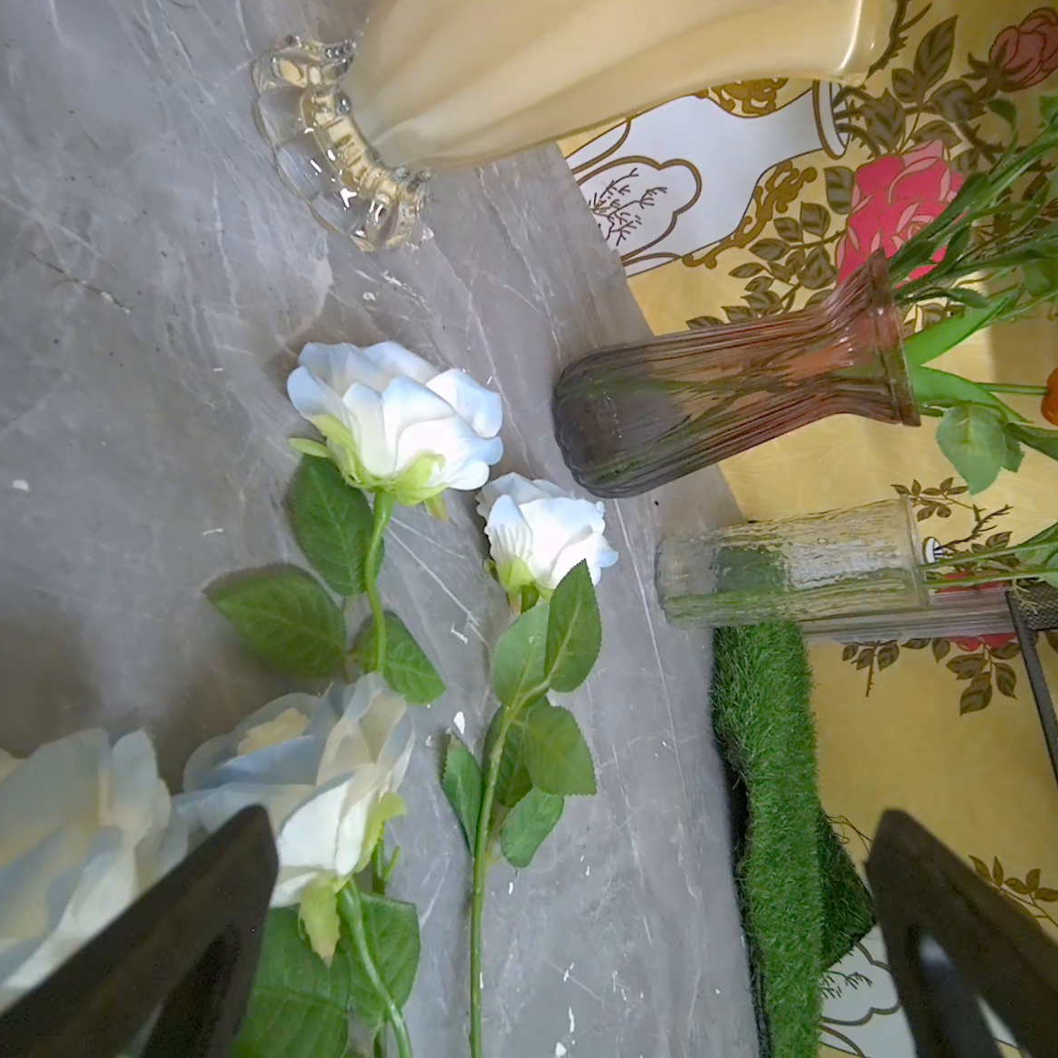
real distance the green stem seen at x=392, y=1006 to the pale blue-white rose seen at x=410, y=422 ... 0.19m
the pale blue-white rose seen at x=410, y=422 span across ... 0.05m
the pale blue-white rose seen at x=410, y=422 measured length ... 0.09m
